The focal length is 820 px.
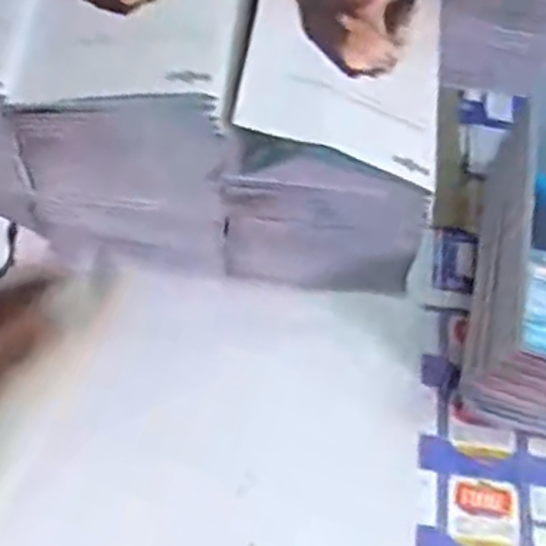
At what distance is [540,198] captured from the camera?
0.43m

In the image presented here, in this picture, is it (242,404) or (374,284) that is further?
(374,284)

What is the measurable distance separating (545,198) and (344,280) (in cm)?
11.7

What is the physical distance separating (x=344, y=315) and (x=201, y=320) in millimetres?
85

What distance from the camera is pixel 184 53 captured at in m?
0.39

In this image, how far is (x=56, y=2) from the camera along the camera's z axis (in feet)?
1.33

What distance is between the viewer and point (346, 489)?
0.42 metres

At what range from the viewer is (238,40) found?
1.316 ft

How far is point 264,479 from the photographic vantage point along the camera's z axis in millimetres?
417

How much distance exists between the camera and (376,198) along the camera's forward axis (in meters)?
0.41

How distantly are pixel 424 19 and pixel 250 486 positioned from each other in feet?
0.89

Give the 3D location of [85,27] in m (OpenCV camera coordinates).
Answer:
(-0.092, -0.121, 0.401)

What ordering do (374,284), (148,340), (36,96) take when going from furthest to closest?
1. (374,284)
2. (148,340)
3. (36,96)

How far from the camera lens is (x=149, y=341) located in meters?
0.42

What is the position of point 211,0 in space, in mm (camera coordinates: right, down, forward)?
(-31, -136, 410)

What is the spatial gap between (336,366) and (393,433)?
1.83 inches

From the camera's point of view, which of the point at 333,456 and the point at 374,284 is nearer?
the point at 333,456

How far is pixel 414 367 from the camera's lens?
46.2 centimetres

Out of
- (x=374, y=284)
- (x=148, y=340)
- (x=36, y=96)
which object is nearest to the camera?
(x=36, y=96)

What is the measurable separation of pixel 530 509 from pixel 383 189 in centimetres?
17.7

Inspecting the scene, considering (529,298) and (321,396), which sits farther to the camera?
(321,396)

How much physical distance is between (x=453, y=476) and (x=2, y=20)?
32.1cm

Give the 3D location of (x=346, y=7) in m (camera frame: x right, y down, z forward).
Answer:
(0.039, -0.141, 0.438)
